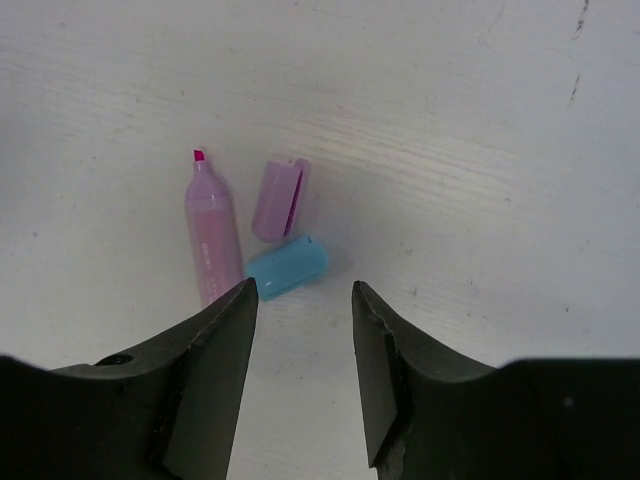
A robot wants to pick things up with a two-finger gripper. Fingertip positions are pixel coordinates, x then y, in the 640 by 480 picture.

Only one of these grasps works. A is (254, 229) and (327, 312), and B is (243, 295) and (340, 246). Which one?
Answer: B

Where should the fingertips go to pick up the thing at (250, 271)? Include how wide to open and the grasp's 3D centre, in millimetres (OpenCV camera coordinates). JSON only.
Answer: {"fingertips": [[248, 293], [330, 236]], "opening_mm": 56, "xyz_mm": [-17, 11, 214]}

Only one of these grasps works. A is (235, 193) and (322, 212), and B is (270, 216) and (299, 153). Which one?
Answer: A

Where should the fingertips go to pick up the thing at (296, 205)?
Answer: [[218, 176], [341, 225]]

